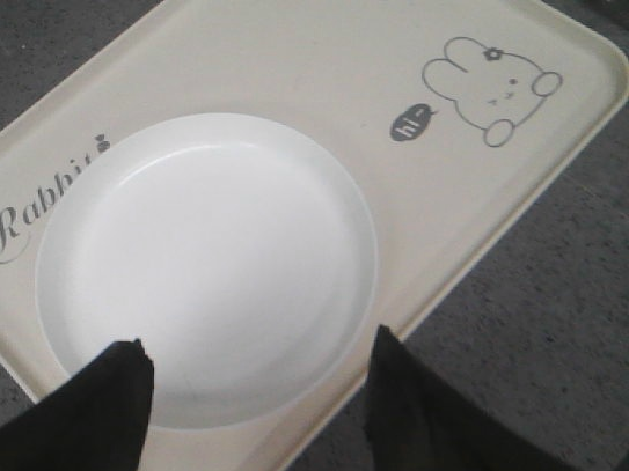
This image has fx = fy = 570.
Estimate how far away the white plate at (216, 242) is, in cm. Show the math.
Physical size: about 17.8 cm
Opposite edges: (75, 185), (345, 351)
Apparent size = sqrt((345 - 75)^2 + (351 - 185)^2) = 317 px
Depth = focal length * physical size / apparent size = 570 * 17.8 / 317 = 32.0 cm
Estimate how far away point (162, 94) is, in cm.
37.0
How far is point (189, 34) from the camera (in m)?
0.386
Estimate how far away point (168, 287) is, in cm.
31.7
